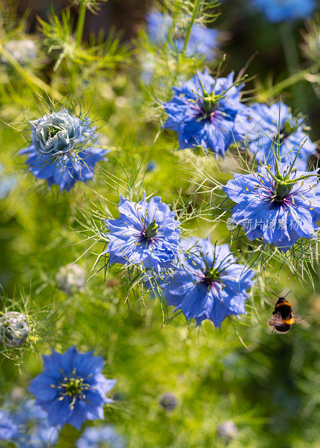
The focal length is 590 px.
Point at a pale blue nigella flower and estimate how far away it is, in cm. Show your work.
Location: (207, 113)
Edges: (165, 102), (246, 125)
Size in the image = √((246 - 165)² + (125 - 102)²) = 84 px
Actual size ≈ 3.9 cm
Depth = focal length × actual size / size in the image = 590 × 3.9 / 84 = 27.4 cm
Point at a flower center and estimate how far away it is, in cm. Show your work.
Location: (72, 388)
Edges: (59, 393), (87, 383)
Size in the image = √((87 - 59)² + (393 - 383)²) = 30 px
Actual size ≈ 1.4 cm
Depth = focal length × actual size / size in the image = 590 × 1.4 / 30 = 27.5 cm
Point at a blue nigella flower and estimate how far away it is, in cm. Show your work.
Location: (208, 282)
Edges: (179, 257), (244, 313)
Size in the image = √((244 - 179)² + (313 - 257)²) = 86 px
Actual size ≈ 3.8 cm
Depth = focal length × actual size / size in the image = 590 × 3.8 / 86 = 26.1 cm
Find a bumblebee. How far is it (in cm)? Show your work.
Location: (282, 316)
Edges: (282, 334), (289, 291)
Size in the image = √((289 - 282)² + (334 - 291)²) = 44 px
Actual size ≈ 1.8 cm
Depth = focal length × actual size / size in the image = 590 × 1.8 / 44 = 24.1 cm
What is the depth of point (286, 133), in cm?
29.2
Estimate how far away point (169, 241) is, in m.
0.240
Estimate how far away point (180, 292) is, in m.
0.255
